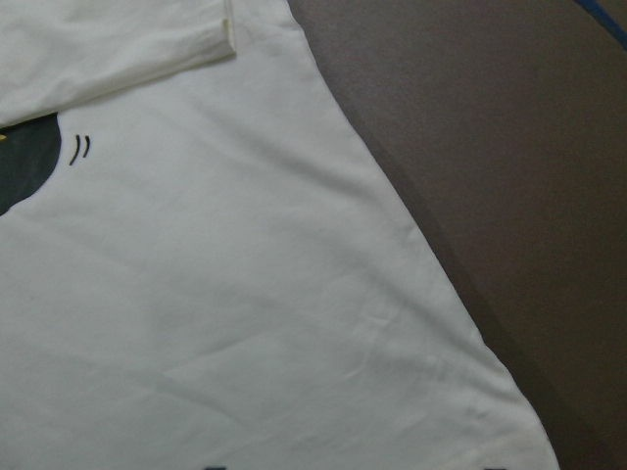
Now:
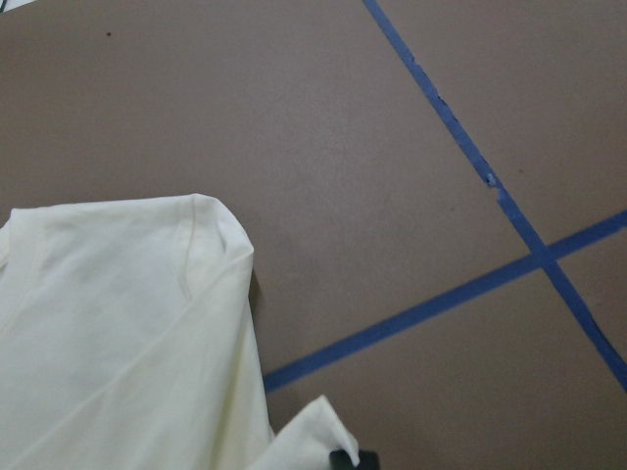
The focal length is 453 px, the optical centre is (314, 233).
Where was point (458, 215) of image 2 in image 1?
out of view
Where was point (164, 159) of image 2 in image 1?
out of view
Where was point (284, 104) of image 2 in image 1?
out of view
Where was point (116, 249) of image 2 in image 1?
out of view
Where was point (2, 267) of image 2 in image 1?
out of view
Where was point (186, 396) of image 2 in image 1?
out of view
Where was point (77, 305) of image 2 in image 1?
out of view
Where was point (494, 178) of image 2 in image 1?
out of view
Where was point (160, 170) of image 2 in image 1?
out of view
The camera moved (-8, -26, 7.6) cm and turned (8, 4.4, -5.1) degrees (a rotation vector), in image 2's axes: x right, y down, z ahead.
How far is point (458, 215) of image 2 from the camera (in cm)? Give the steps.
Same point in image 1: out of view, so can't triangulate
Depth by eye: about 29.6 cm
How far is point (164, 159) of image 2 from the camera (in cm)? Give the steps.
Same point in image 1: out of view, so can't triangulate
Depth by eye: about 33.3 cm
